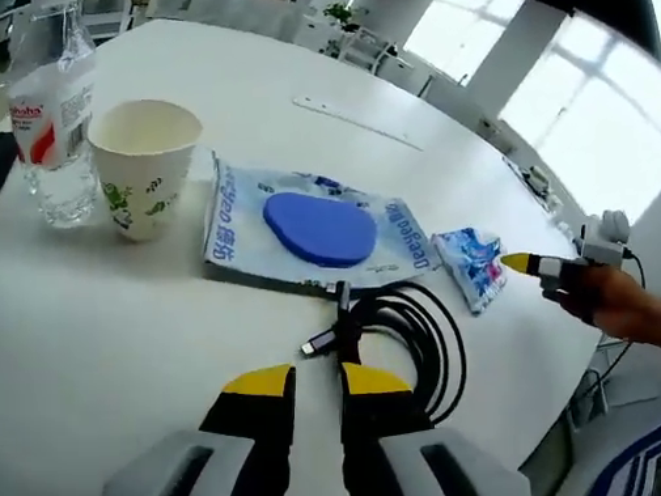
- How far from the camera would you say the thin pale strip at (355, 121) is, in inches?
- In camera coordinates, the thin pale strip at (355, 121) has a depth of 18.3 in.
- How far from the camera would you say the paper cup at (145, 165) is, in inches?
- In camera coordinates, the paper cup at (145, 165) has a depth of 4.5 in.
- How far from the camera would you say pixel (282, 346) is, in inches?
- In camera coordinates, pixel (282, 346) has a depth of 6.6 in.
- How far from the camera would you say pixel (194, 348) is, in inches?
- In camera coordinates, pixel (194, 348) has a depth of 5.5 in.
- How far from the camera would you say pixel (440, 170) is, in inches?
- In camera coordinates, pixel (440, 170) has a depth of 19.9 in.
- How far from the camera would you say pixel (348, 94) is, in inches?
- In camera coordinates, pixel (348, 94) has a depth of 22.3 in.
